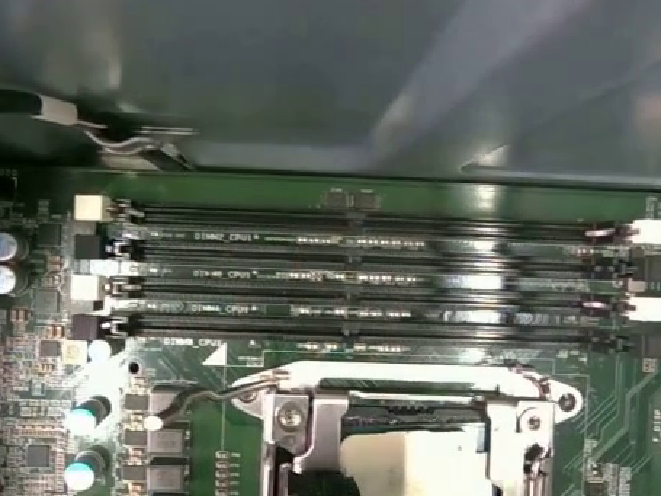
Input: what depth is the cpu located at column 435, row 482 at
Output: 16.1 cm
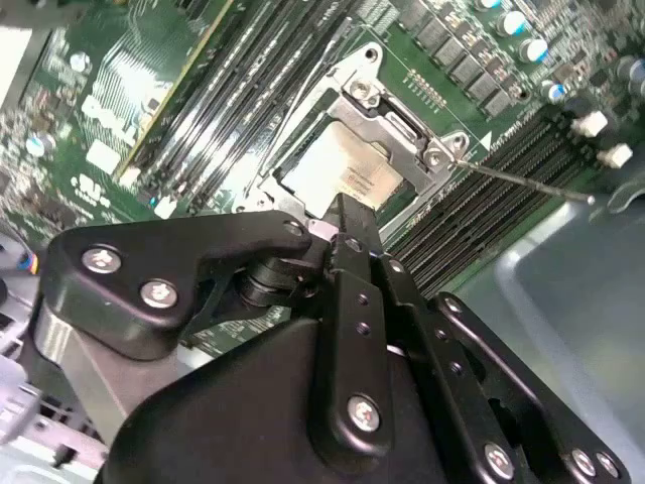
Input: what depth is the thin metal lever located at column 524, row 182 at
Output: 19.1 cm
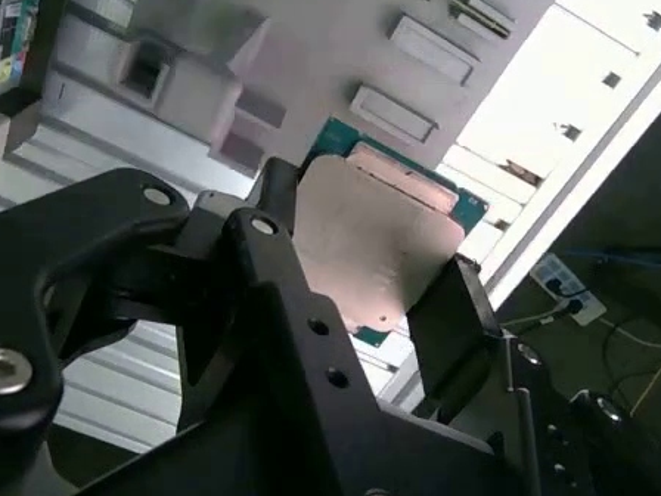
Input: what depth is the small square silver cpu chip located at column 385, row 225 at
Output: 14.6 cm
